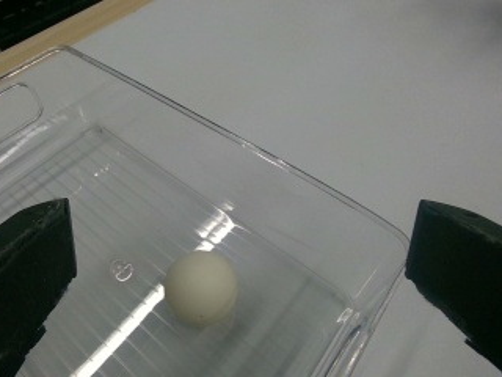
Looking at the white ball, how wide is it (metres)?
0.040 metres

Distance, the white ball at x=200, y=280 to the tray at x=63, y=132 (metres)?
0.207 metres

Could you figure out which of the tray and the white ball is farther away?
the tray

